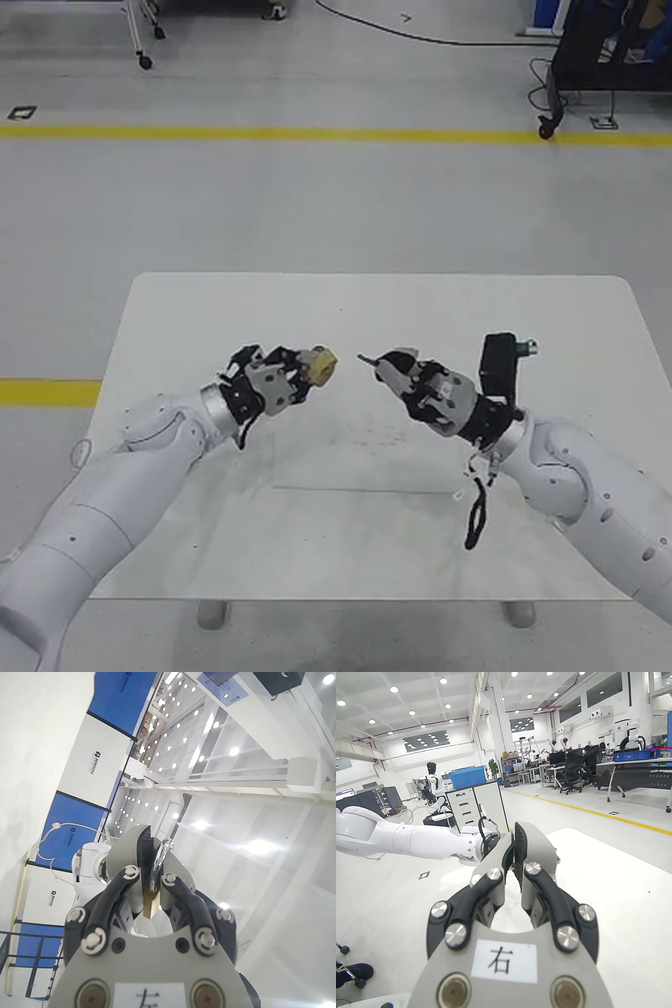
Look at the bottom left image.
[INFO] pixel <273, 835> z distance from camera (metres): 5.80
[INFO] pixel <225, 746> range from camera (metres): 7.99
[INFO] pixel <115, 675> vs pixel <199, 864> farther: pixel <199, 864>
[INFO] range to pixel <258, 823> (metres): 6.29
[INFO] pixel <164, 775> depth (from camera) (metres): 11.12
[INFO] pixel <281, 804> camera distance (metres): 5.76
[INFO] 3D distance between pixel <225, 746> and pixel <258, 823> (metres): 4.57
